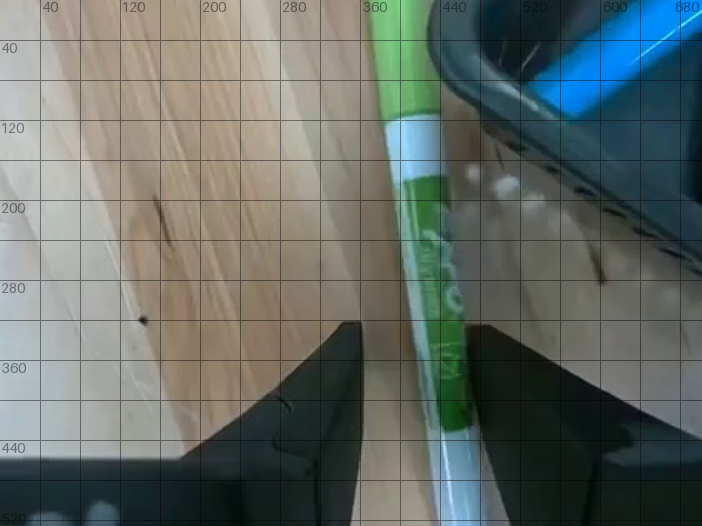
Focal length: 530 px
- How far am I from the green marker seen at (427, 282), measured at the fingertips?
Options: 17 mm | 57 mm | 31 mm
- 17 mm
